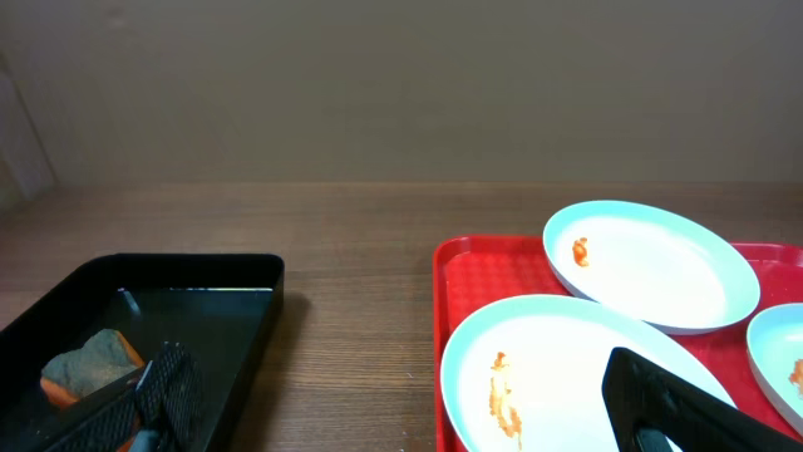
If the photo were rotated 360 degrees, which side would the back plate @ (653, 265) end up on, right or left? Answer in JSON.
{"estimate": "right"}

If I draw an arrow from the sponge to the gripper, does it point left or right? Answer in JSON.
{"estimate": "right"}

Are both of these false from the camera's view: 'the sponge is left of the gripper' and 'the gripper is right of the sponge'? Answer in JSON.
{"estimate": "no"}

